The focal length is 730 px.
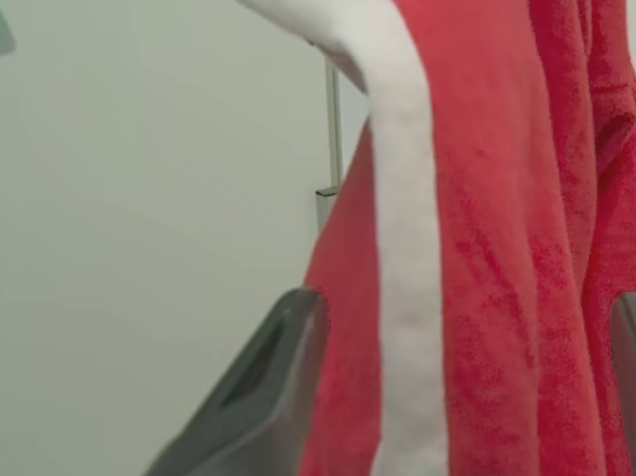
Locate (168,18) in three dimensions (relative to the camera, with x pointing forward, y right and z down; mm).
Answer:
(727, -136, -207)

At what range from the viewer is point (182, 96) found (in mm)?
752

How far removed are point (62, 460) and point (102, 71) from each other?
14.84 inches

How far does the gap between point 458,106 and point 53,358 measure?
0.694m

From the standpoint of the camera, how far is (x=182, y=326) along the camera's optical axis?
0.804 meters

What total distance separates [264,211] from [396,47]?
2.393 ft

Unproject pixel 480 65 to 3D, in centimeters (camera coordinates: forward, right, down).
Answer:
(10.8, 2.4, -2.7)

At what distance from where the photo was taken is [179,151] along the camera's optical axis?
762mm

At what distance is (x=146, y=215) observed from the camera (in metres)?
0.757

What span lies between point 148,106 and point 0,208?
157mm

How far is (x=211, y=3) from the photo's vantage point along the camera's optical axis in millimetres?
748

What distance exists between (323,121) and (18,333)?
0.380m

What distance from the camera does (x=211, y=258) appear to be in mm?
806

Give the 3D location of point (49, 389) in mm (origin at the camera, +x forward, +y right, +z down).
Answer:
(737, -249, 144)

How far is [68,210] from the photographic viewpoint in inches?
28.07

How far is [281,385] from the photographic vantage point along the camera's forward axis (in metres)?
0.088

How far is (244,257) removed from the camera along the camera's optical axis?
2.719 feet
